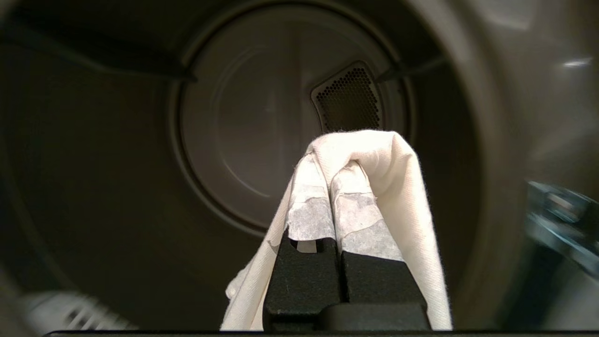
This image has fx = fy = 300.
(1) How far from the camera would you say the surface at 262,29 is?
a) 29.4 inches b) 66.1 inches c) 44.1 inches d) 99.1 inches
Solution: a) 29.4 inches
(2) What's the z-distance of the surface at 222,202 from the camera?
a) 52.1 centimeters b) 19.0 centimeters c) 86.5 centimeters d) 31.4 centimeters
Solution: c) 86.5 centimeters
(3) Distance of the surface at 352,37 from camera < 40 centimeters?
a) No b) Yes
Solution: a) No
